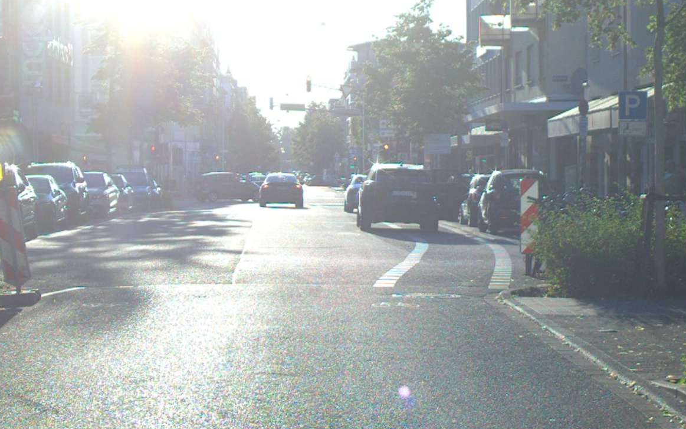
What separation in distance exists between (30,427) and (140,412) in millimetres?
821

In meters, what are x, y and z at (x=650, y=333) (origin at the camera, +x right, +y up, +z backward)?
(2.73, -1.04, -17.98)

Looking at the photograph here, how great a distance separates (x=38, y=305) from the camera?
21.5 meters

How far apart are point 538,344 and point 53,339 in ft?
13.6

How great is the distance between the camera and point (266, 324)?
1861 centimetres

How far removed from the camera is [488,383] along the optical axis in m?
14.0

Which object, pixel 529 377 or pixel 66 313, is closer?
pixel 529 377

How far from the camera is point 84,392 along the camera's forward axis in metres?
13.4

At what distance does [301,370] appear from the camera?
577 inches

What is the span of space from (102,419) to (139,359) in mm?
3601

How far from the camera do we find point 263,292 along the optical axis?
2297 cm

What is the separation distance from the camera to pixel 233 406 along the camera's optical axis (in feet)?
41.2

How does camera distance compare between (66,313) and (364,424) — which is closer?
(364,424)

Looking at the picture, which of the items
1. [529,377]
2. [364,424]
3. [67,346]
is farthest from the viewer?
[67,346]

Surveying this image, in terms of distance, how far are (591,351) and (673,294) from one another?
267 inches

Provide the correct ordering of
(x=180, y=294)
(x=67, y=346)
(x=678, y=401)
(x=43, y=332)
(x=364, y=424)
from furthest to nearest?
(x=180, y=294) → (x=43, y=332) → (x=67, y=346) → (x=678, y=401) → (x=364, y=424)

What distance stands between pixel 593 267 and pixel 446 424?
11326 mm

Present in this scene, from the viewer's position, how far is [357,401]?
41.9 ft

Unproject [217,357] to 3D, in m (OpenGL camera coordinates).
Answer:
(-0.96, -1.09, -15.51)

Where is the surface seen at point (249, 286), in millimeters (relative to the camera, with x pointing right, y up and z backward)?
(-1105, -846, -23966)

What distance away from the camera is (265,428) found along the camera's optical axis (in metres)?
11.5

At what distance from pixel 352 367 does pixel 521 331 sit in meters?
3.80

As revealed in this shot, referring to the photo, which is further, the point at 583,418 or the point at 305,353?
the point at 305,353
